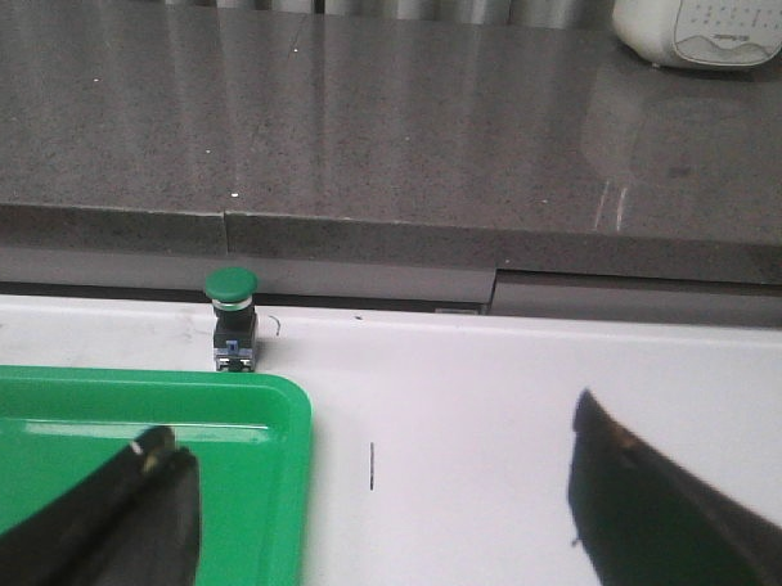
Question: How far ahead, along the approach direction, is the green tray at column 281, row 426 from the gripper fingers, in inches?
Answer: 10.9 in.

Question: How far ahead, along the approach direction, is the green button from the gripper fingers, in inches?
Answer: 12.9 in.

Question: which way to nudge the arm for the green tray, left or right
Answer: Left.

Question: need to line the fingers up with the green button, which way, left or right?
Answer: Left.

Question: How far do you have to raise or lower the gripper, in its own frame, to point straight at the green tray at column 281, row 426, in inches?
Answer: Down: 6.6 in.

